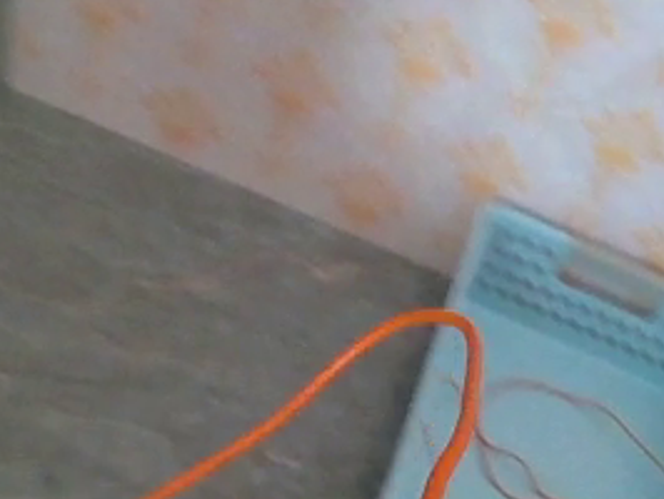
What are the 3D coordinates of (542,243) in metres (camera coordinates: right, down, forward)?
(0.145, -0.004, 0.671)

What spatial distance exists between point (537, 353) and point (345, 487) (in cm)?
19.8

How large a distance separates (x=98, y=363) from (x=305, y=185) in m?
0.216

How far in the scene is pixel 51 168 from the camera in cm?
69.6

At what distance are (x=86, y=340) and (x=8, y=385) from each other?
2.22 inches

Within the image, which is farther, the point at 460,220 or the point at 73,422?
the point at 460,220

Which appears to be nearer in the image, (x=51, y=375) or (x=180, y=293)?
(x=51, y=375)

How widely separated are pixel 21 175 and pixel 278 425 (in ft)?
0.845

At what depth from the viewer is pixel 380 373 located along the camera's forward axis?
25.52 inches

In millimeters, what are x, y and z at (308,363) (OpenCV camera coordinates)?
(-15, 74, 636)

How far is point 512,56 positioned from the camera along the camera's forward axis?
62.3 centimetres

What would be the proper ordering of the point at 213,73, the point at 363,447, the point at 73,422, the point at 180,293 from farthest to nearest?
the point at 213,73 → the point at 180,293 → the point at 363,447 → the point at 73,422

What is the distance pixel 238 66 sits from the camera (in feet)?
2.236

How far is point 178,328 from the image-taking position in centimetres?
62.6

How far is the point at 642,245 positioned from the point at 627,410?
117 millimetres

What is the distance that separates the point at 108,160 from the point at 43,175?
0.164ft

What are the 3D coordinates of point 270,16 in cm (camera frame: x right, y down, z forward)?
(-3.9, -15.0, 65.3)

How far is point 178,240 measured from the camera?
0.682m

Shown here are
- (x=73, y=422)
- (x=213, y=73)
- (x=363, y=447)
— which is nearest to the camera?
(x=73, y=422)

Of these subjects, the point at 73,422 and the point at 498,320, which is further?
the point at 498,320

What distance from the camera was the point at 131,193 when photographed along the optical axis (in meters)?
0.700

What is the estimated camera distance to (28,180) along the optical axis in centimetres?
68.0

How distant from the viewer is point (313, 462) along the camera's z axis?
581 millimetres
